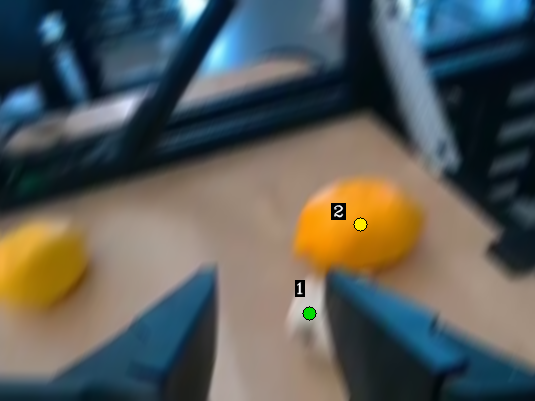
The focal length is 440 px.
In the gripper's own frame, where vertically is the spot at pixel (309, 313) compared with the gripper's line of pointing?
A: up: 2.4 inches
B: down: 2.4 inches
B
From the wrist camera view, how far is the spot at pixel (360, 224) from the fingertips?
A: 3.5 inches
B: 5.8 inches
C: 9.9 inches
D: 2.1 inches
B
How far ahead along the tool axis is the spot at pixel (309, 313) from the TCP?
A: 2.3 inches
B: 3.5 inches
B
